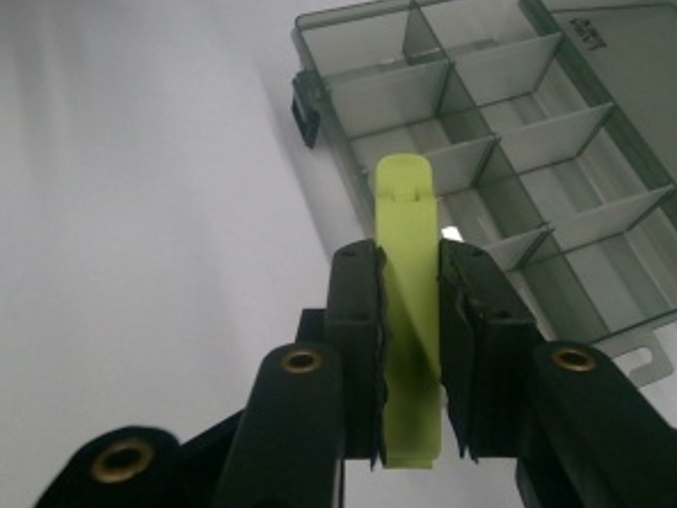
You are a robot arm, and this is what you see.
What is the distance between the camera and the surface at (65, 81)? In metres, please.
0.280 m
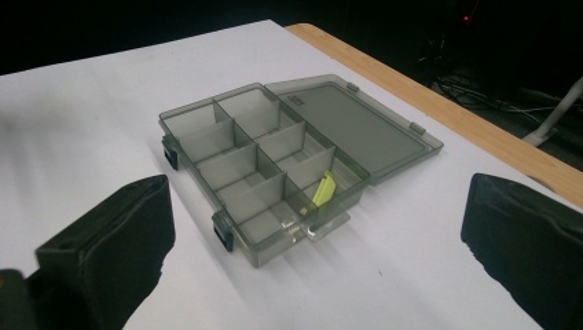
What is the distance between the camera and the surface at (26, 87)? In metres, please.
0.414 m
